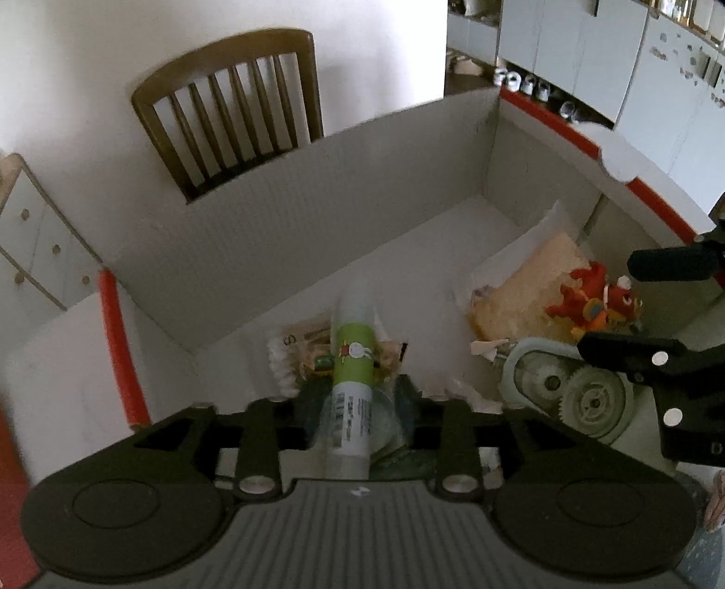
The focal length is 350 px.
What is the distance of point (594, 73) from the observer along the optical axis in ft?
4.295

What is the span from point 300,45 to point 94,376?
0.777 metres

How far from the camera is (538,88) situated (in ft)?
5.862

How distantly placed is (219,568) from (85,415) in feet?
0.883

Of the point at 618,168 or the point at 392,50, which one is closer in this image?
the point at 618,168

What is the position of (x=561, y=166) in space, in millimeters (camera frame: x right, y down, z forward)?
(137, -88, 200)

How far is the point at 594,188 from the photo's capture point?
18.4cm

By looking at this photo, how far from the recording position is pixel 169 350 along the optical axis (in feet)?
0.602

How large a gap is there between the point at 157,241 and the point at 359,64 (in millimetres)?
944

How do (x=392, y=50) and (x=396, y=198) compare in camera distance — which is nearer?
(x=396, y=198)

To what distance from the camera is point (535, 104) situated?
0.193 meters

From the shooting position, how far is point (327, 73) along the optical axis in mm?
823

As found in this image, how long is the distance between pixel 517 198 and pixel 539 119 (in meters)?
0.074

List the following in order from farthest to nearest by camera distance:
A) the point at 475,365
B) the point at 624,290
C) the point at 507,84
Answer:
1. the point at 507,84
2. the point at 475,365
3. the point at 624,290

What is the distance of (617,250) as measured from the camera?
19.0 cm

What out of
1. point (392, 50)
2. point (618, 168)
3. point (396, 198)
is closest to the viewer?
point (396, 198)

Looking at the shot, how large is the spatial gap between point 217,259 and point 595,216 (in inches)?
9.54

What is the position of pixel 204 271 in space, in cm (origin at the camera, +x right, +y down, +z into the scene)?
(-9.0, -1.3, 18.3)

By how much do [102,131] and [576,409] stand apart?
975mm

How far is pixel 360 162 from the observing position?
19.3cm

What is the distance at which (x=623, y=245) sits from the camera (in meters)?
0.183

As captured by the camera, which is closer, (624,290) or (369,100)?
(624,290)

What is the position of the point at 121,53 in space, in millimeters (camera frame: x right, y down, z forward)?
(-531, -542, 488)
